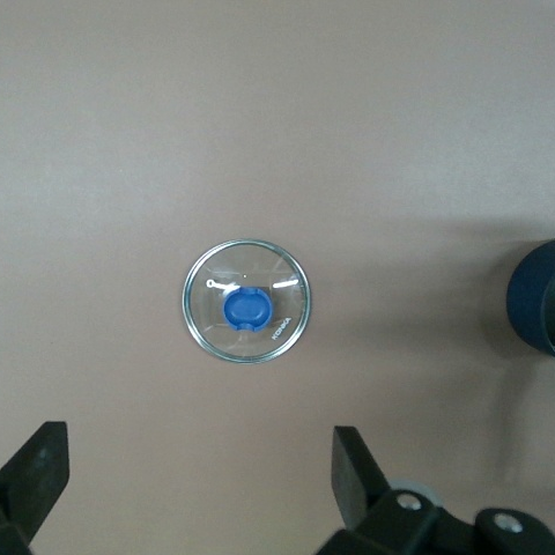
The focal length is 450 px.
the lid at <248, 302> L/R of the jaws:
right
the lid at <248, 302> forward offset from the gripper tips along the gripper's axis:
15.0in
